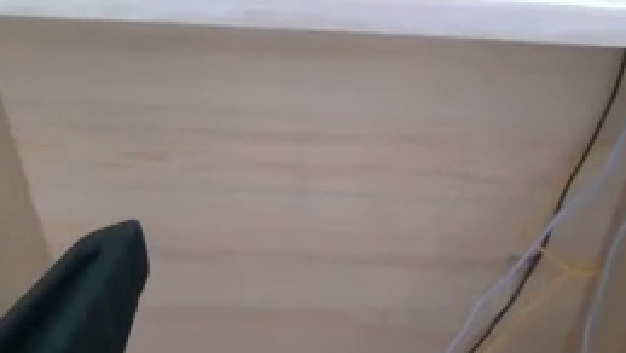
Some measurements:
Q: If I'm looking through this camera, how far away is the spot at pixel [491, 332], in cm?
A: 118.7
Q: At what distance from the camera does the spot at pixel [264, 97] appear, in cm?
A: 94.4
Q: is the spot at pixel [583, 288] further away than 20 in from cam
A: yep
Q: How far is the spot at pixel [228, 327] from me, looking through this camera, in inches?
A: 47.2
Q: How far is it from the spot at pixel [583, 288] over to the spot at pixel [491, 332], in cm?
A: 15.3
